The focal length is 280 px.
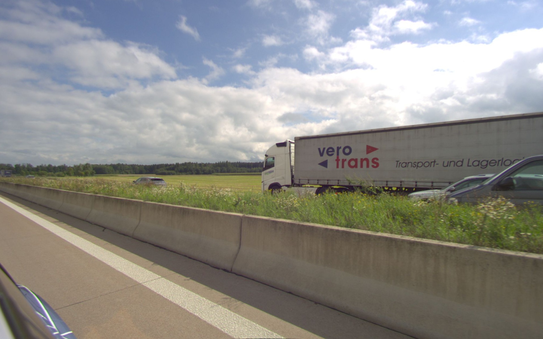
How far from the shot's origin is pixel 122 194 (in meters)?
8.13

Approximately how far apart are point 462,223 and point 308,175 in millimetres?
14111

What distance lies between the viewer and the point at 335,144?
15857 millimetres

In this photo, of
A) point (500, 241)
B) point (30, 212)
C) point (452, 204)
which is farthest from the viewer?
point (30, 212)

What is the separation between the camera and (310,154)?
17.0 m

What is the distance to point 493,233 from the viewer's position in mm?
2865

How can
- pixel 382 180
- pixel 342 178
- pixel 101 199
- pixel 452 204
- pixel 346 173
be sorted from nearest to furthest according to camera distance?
1. pixel 452 204
2. pixel 346 173
3. pixel 101 199
4. pixel 382 180
5. pixel 342 178

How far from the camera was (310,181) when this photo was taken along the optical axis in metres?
16.9

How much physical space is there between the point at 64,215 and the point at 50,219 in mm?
918

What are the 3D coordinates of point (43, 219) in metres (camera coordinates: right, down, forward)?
(-7.39, 1.64, 9.29)

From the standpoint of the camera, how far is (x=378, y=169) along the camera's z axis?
1421cm

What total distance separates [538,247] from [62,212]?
12.8 meters

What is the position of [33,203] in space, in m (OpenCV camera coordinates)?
(-11.96, 1.72, 14.44)

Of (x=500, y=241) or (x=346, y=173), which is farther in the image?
(x=346, y=173)

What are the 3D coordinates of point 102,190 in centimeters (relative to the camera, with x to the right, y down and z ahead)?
(-546, 71, 933)

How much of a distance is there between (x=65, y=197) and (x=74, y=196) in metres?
1.30

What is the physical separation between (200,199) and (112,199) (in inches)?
105

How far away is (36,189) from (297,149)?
1465 cm

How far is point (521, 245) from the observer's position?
2.33 m

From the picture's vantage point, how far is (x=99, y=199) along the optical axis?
8.43 metres

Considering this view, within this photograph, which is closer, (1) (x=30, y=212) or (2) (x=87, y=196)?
(2) (x=87, y=196)

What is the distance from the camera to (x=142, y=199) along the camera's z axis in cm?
743

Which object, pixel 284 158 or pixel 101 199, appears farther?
pixel 284 158
